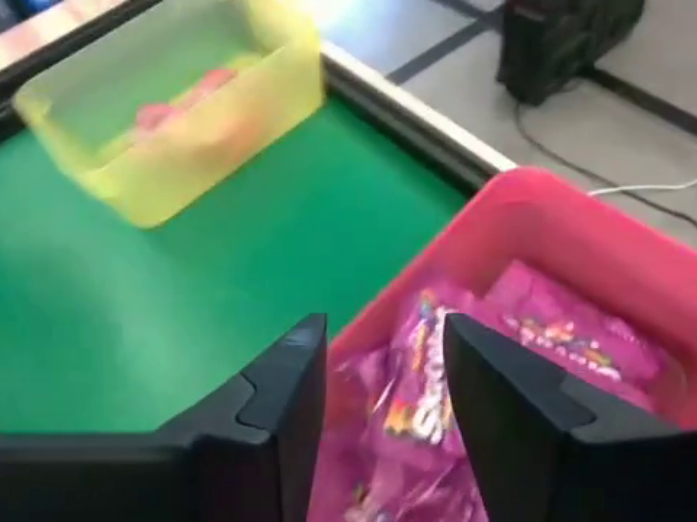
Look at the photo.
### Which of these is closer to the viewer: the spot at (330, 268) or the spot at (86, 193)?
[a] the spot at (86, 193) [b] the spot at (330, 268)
b

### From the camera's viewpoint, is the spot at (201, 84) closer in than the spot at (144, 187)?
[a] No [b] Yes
a

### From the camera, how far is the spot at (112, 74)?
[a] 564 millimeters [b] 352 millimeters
b

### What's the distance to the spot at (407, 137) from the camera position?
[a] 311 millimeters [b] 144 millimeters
a

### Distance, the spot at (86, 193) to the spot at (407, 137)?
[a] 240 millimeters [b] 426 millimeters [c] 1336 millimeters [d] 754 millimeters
a

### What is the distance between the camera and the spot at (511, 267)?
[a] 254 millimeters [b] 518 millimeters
a

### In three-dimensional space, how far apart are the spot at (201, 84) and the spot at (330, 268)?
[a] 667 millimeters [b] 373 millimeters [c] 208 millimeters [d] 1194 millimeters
c

